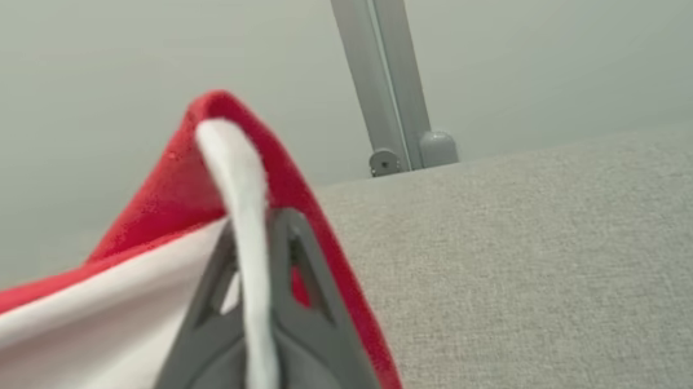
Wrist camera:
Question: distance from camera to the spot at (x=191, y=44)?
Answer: 67 cm

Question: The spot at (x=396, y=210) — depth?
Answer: 39 cm

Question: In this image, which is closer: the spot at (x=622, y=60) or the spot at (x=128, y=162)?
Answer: the spot at (x=622, y=60)

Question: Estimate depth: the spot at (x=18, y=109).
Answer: 72 cm

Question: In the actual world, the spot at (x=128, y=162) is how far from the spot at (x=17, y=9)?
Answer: 21 cm

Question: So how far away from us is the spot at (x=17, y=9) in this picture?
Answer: 66 cm

